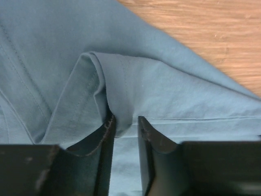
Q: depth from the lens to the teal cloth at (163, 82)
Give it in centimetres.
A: 15.6 centimetres.
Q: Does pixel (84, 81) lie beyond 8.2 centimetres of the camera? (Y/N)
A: Y.
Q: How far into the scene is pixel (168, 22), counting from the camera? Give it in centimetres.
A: 14.6 centimetres.
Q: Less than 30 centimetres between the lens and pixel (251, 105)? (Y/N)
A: Y.
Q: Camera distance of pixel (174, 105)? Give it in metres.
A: 0.170 metres.
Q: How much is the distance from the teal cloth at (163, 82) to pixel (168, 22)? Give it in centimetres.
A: 5.5 centimetres.
